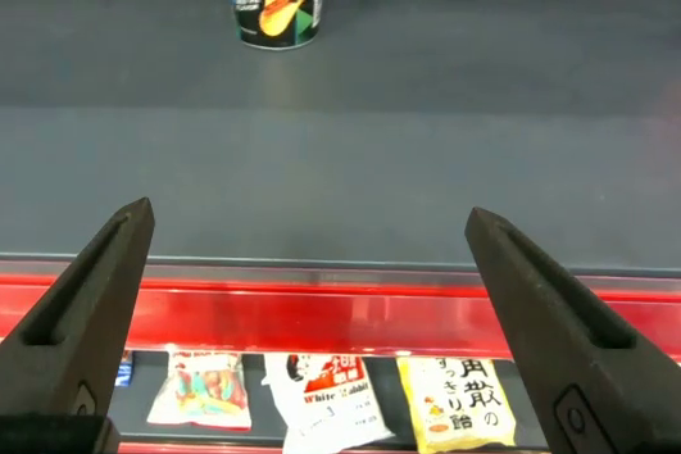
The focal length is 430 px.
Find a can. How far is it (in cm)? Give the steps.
Location: (277, 23)
Edges: (237, 25), (318, 25)
Span in pixels = 318 − 237 = 81 px
Physical span ≈ 5.3 cm
Distance from the camera = focal length × physical span ÷ span in pixels = 430 × 5.3 ÷ 81 = 28.1 cm
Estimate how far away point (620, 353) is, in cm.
8.0
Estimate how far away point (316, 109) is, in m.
0.235
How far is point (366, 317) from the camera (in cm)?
17.6
